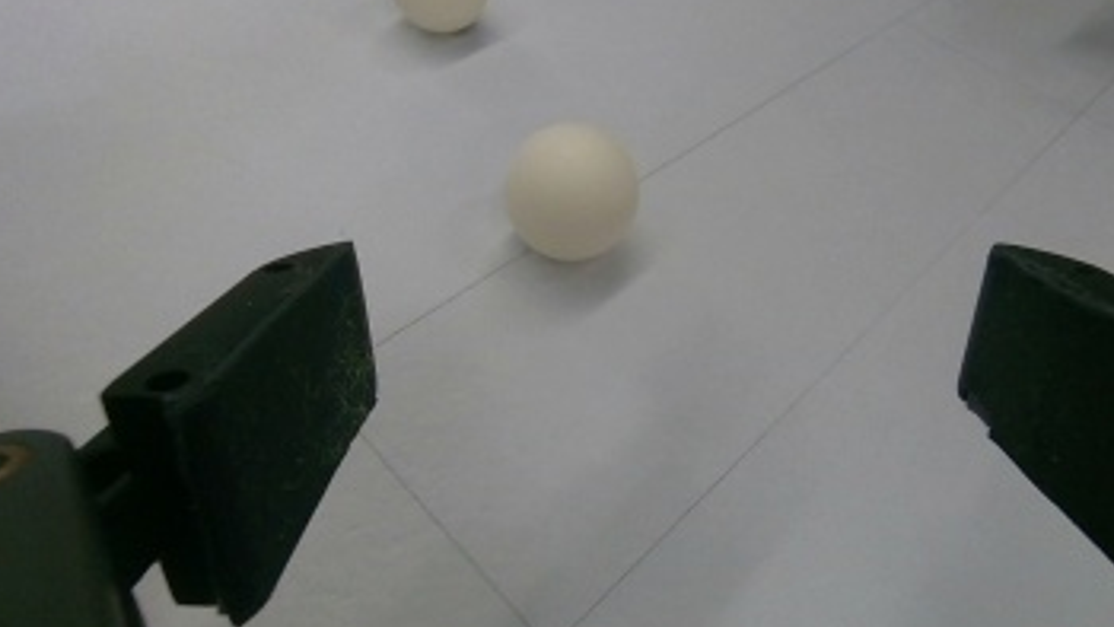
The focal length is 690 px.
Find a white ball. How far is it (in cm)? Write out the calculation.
Pixel: (574, 173)
Opposite edges: (572, 125), (572, 259)
Span in the image = 259 - 125 = 134 px
Actual span ≈ 3.8 cm
Depth = focal length × actual span / span in the image = 690 × 3.8 / 134 = 19.6 cm
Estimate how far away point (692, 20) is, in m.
0.312
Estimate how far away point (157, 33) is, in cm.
27.1
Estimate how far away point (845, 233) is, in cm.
23.6
